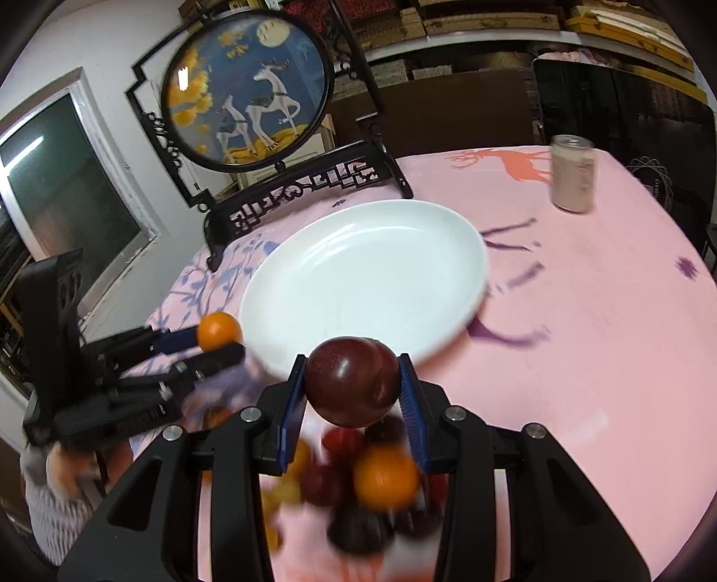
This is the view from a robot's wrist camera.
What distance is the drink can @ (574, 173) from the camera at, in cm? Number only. 22.1
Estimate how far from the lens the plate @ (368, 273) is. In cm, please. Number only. 30.1
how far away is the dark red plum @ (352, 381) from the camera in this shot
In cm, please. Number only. 9.6
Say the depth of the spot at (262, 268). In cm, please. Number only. 32.5
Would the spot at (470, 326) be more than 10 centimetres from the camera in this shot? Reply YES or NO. YES
